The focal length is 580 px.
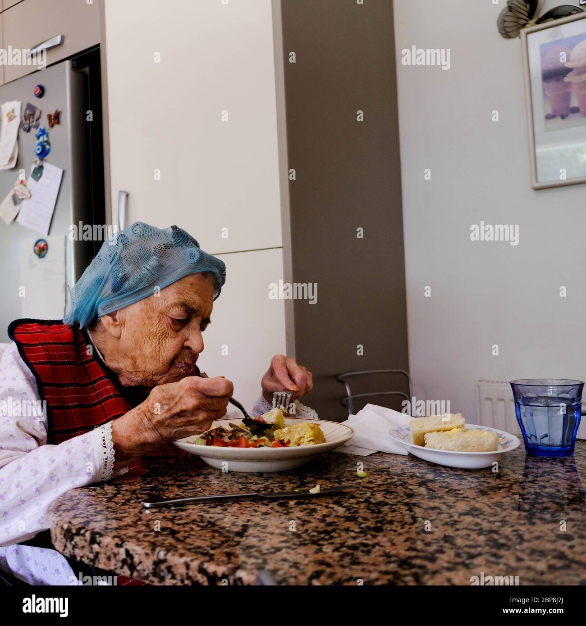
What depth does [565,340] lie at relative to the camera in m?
2.11

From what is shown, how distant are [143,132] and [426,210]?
1180 mm

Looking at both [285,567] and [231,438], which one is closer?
[285,567]

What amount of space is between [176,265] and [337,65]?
4.30ft

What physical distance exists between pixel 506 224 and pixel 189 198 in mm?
1199

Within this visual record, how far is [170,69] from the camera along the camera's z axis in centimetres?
220

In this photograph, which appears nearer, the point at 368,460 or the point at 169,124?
the point at 368,460

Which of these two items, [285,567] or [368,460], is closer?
[285,567]

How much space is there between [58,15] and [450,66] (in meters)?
1.69

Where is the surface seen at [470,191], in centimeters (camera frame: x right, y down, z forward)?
(70, -48, 231)

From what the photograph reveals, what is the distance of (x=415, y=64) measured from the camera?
245 cm

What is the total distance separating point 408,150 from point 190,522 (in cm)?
213

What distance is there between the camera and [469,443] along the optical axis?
0.85 metres

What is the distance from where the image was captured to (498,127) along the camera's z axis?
224cm

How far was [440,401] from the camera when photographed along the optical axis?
238 cm

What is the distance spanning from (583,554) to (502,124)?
202cm

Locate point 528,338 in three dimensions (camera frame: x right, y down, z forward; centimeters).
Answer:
(88, 10, 219)

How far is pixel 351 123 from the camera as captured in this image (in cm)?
222

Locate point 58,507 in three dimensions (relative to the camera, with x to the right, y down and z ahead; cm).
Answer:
(-30, 25, 75)

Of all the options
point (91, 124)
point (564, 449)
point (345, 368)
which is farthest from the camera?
point (91, 124)

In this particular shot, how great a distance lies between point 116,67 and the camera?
92.4 inches

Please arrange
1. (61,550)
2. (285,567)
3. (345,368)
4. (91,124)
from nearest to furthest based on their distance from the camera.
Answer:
(285,567)
(61,550)
(345,368)
(91,124)

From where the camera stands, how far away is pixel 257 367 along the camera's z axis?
1.97 m
